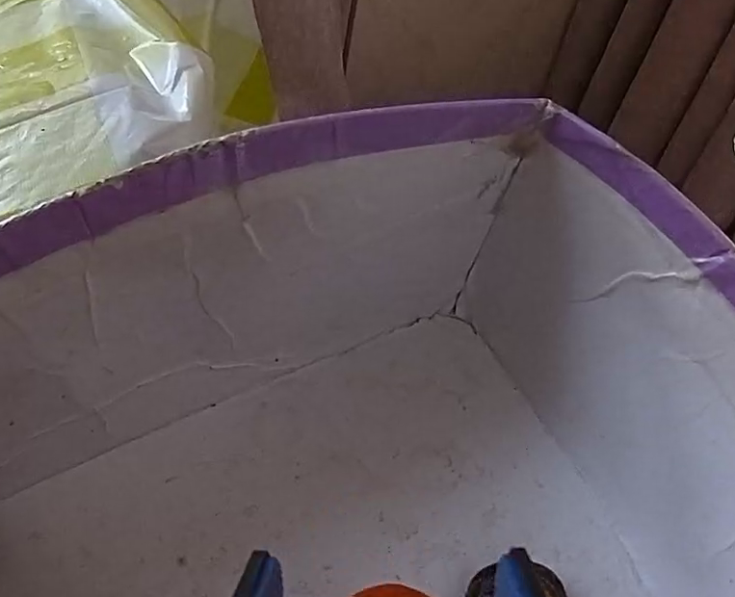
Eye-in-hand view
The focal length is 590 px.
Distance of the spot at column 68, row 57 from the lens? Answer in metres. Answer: Somewhere near 0.183 m.
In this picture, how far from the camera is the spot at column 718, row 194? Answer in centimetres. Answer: It's about 55.4 cm away.
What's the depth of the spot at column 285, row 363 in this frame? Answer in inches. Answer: 9.1 in.
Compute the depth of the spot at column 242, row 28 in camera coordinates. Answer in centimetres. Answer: It's roughly 33.9 cm from the lens.
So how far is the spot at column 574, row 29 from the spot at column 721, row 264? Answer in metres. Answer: That's roughly 0.618 m.
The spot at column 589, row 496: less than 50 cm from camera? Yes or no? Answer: Yes.
